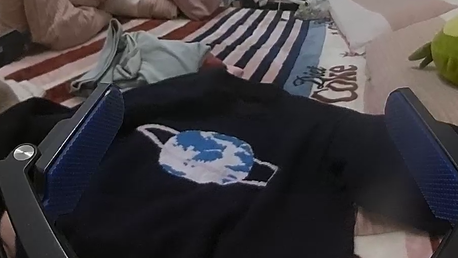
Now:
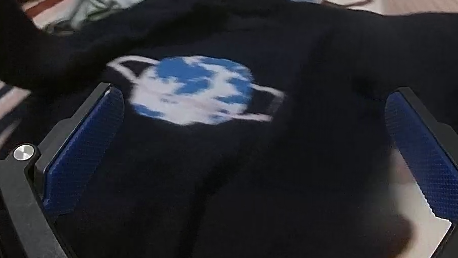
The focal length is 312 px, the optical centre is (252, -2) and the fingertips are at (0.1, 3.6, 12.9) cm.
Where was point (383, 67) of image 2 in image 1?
[355, 154]
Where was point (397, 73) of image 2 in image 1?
[365, 159]
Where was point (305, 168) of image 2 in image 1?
[290, 220]
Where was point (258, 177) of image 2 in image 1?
[256, 224]
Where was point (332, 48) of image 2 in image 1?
[318, 136]
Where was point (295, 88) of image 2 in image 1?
[287, 165]
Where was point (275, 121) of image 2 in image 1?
[271, 187]
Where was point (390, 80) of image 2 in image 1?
[363, 165]
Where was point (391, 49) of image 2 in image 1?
[363, 141]
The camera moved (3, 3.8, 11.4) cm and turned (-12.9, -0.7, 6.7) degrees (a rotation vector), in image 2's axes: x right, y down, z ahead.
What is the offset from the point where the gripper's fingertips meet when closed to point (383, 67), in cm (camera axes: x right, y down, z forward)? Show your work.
In image 1: (355, 154)
Lens distortion: too large to triangulate
Estimated depth ≈ 28.4 cm
Right of the camera ≈ 12.9 cm
Down from the camera ≈ 6.7 cm
From the fingertips = (right, down, depth) - fingertips = (12.9, 6.7, 28.4) - (0.1, 3.6, 12.9) = (12.8, 3.1, 15.5) cm
Between the fingers? no
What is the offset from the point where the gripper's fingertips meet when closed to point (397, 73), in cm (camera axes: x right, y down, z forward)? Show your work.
In image 1: (365, 159)
Lens distortion: too large to triangulate
Estimated depth ≈ 26.8 cm
Right of the camera ≈ 13.7 cm
Down from the camera ≈ 7.1 cm
From the fingertips = (right, down, depth) - fingertips = (13.7, 7.1, 26.8) - (0.1, 3.6, 12.9) = (13.6, 3.5, 13.9) cm
Between the fingers? no
